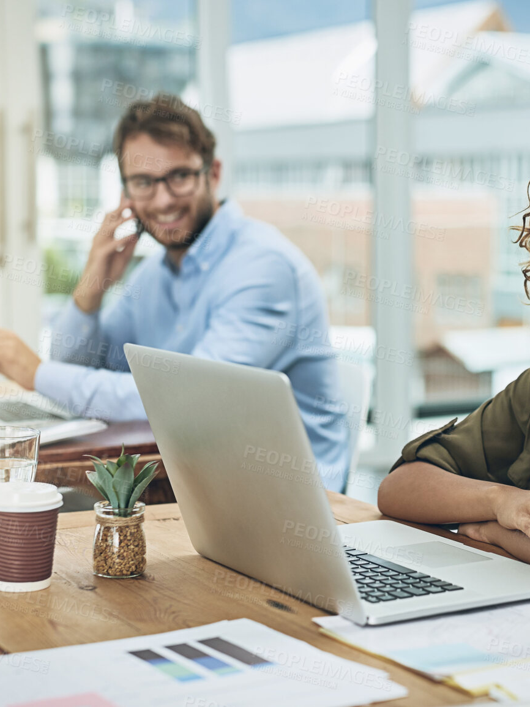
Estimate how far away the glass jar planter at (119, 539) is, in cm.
115.7
